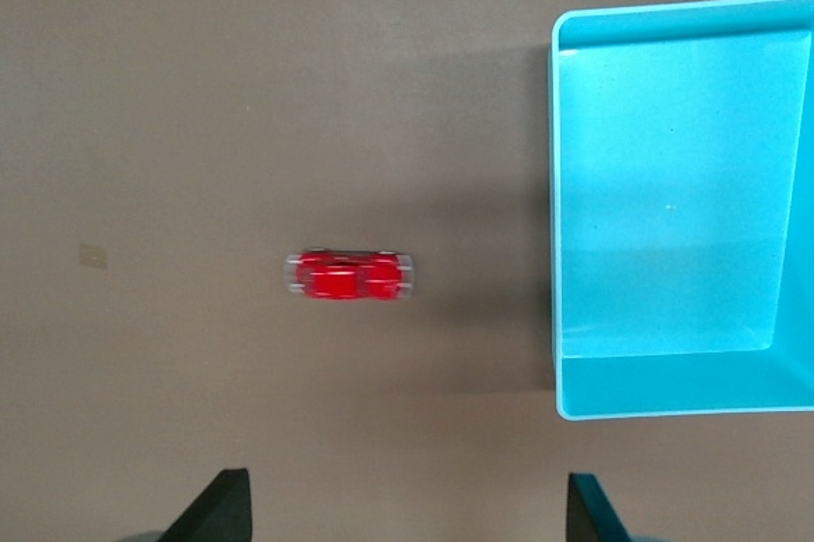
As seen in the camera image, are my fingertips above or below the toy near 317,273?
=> below
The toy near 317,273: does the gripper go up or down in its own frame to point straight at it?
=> up
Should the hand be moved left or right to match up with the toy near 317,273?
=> left
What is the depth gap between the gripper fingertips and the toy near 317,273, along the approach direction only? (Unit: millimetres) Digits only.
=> 343
